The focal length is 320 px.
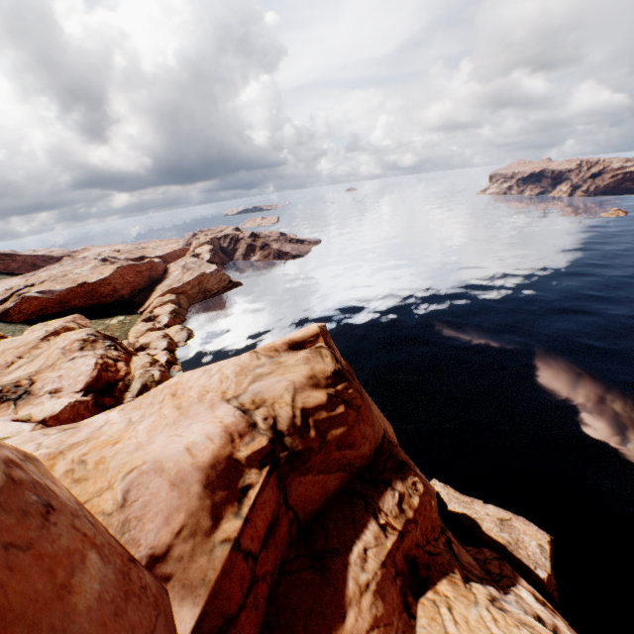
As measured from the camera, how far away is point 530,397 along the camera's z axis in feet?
126

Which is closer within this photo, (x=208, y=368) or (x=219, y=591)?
(x=219, y=591)

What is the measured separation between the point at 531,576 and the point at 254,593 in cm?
2186

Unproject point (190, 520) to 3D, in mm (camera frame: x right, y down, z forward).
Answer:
(-3844, 6196, 9648)

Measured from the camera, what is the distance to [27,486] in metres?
4.10

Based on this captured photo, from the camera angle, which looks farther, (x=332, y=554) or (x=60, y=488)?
(x=332, y=554)

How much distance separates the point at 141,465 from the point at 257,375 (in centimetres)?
640

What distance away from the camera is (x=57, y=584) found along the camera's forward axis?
337 cm

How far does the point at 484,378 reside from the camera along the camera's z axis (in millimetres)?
42469

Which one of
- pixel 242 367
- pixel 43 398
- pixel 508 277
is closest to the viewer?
pixel 242 367

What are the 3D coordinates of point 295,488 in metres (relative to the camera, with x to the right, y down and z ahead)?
(-0.83, 6.73, 12.41)

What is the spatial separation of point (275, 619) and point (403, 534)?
5.66 meters

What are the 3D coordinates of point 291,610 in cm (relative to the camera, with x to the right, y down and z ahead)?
(-77, 899, 970)

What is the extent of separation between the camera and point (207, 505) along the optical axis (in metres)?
10.1

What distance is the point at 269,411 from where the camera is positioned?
13594mm

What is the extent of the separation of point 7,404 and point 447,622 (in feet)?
172

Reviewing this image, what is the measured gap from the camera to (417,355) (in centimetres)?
4947

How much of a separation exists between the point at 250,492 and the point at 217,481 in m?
1.16

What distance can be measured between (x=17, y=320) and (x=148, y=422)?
7752 cm

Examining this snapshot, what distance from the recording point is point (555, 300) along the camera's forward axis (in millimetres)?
59438

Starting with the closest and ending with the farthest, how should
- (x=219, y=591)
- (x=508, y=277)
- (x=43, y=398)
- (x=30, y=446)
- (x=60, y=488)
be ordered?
(x=60, y=488) < (x=219, y=591) < (x=30, y=446) < (x=43, y=398) < (x=508, y=277)

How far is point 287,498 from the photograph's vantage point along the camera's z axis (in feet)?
39.2
